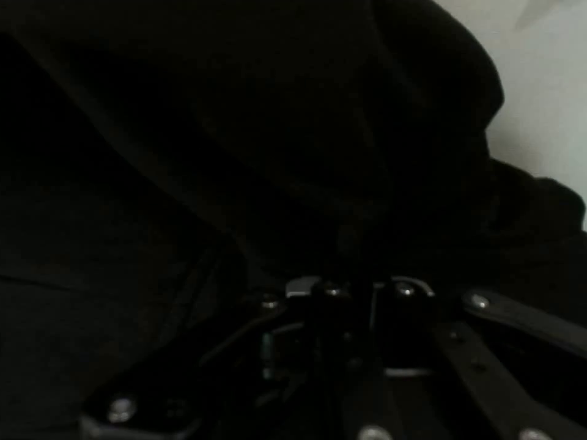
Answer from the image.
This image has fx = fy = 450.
[request] Seen from the camera, which is farther off, the spot at pixel (501, 250) or the spot at pixel (507, 344)? Format: JSON
[reply] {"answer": "spot at pixel (501, 250)"}
[request] Seen from the camera, which is farther off, the spot at pixel (508, 385) or the spot at pixel (331, 201)? Format: JSON
[reply] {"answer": "spot at pixel (331, 201)"}
[request] Seen from the camera, which is farther off, the spot at pixel (521, 74) or the spot at pixel (556, 333)? Format: JSON
[reply] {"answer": "spot at pixel (521, 74)"}
[request] Range to the spot at pixel (457, 346)? [mm] Format: JSON
[reply] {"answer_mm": 98}
[request] Tell me how far it is between the spot at pixel (331, 201) and the spot at pixel (501, 250). [mm] Format: JSON
[reply] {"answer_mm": 62}
[request] Report the point-to-point distance between the spot at pixel (457, 346) and the spot at pixel (507, 344). [mm] Format: JSON
[reply] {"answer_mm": 27}
